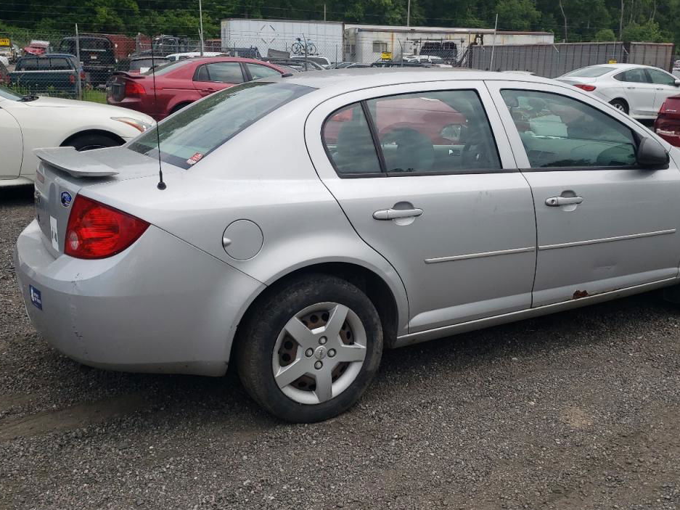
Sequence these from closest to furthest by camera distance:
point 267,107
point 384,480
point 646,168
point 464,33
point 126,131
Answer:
point 384,480 → point 267,107 → point 646,168 → point 126,131 → point 464,33

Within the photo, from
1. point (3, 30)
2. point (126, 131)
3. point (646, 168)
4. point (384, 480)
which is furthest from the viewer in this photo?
point (3, 30)

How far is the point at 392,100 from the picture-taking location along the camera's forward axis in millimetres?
3788

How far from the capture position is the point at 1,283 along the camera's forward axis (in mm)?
5524

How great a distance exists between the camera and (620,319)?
4911mm

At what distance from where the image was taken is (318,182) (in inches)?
136

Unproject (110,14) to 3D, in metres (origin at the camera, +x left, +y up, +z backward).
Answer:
(11.31, 11.93, -38.90)

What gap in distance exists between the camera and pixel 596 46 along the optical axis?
2996cm

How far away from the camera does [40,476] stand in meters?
3.16

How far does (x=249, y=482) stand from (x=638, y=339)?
263 cm

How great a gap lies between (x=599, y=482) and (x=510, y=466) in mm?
354

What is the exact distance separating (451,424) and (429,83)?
1696mm

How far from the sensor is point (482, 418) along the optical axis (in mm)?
3610

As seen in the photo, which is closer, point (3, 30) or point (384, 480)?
point (384, 480)

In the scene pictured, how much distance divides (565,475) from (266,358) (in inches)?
52.1

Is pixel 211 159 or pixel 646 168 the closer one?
pixel 211 159

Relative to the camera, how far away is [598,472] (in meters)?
3.14

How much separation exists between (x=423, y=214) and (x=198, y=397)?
140 centimetres

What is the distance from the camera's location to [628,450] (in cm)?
331

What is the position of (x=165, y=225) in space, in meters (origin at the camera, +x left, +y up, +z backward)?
(0.70, 0.12, -3.15)

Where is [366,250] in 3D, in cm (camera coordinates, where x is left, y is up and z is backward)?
(-12, 2, -350)

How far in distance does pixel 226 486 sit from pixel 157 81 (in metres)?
10.4

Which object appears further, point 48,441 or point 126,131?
point 126,131
